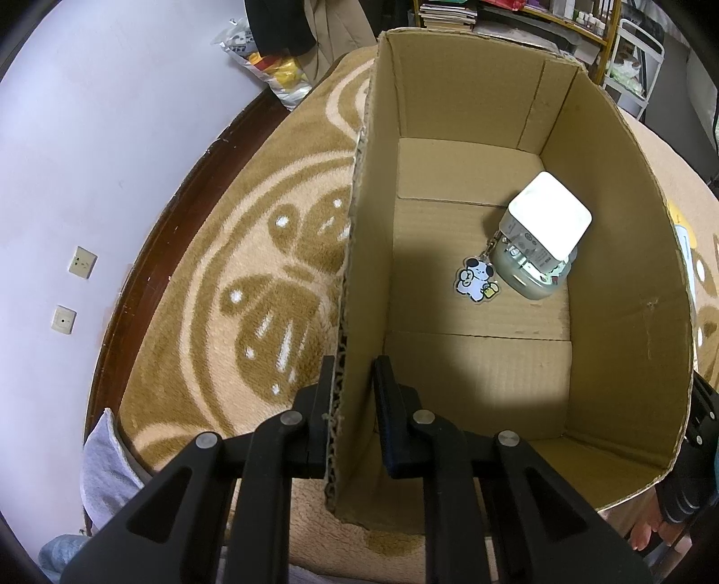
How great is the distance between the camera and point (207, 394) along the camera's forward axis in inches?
7.84

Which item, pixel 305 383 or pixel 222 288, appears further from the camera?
pixel 222 288

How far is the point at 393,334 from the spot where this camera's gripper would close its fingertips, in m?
0.049

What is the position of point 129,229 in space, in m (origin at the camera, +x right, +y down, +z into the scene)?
(-0.755, -0.214, 0.679)

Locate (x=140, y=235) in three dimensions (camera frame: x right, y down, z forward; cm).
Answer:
(-74.4, -20.2, 73.3)

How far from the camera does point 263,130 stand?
3.179ft

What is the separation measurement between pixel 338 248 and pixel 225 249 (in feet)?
0.366

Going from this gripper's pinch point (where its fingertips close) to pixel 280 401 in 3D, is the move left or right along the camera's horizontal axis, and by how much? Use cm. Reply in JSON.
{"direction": "left", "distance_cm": 5.5}

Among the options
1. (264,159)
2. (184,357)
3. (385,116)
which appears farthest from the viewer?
(264,159)

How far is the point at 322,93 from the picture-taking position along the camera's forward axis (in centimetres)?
30.1

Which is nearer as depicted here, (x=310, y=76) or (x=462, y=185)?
(x=462, y=185)

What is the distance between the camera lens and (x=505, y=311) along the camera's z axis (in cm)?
16.4

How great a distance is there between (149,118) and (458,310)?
0.982 m

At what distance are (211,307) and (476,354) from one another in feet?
0.703

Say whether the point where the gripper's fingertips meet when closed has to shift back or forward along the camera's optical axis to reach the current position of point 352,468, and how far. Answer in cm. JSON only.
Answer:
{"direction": "back", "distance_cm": 4.3}

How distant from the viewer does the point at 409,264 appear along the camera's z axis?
184mm

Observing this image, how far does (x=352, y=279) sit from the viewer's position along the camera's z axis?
0.263 feet

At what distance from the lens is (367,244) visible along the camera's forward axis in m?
0.098

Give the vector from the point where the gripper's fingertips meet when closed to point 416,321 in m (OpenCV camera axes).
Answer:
(0.038, -0.017, 0.042)

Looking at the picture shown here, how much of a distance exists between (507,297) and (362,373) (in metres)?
0.122

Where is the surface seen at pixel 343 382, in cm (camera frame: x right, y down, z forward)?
(-0.4, 2.5, 7.4)

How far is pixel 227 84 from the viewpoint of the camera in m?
0.727

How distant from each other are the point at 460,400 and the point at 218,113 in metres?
1.127

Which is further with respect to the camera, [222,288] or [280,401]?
[222,288]

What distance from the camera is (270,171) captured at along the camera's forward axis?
25.9 centimetres

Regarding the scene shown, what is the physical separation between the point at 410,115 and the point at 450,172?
2.22 inches

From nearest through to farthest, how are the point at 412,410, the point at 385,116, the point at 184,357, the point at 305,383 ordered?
1. the point at 412,410
2. the point at 385,116
3. the point at 305,383
4. the point at 184,357
